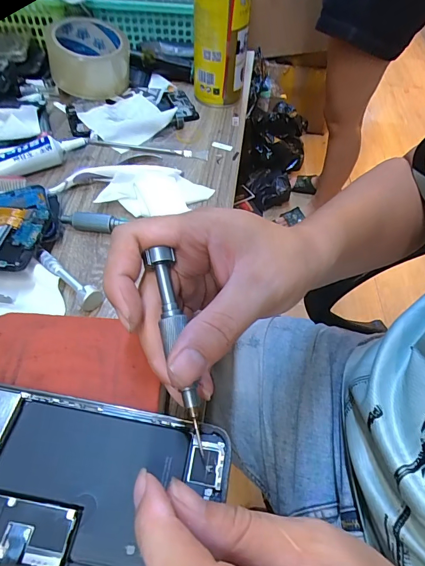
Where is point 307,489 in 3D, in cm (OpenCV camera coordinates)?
(9.4, 20.4, 36.9)

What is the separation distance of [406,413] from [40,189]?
376mm

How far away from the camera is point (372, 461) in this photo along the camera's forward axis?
0.30 metres

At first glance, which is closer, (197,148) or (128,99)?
(197,148)

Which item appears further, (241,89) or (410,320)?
(241,89)

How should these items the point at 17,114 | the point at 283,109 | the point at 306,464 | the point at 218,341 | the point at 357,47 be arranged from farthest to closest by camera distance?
1. the point at 283,109
2. the point at 357,47
3. the point at 17,114
4. the point at 306,464
5. the point at 218,341

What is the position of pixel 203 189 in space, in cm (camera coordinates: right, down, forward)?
(-0.9, -9.7, 38.8)

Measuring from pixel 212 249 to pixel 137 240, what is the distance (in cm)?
4.1

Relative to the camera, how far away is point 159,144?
0.44 meters

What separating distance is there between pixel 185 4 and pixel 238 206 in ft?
3.17

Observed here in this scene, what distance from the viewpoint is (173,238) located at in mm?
200

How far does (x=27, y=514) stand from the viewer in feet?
0.56

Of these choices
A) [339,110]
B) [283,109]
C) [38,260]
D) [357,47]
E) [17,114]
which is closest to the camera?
[38,260]

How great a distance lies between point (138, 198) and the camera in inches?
14.20

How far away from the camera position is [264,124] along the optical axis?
4.977ft

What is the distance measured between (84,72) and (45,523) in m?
0.49

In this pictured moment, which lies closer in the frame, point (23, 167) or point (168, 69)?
point (23, 167)

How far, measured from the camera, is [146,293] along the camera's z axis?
20.7 cm

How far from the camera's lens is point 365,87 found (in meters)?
1.02

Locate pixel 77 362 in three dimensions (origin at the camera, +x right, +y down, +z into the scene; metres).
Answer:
(-0.080, 0.047, 0.224)

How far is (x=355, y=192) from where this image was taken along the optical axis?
0.34 meters

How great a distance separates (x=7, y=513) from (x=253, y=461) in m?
0.32
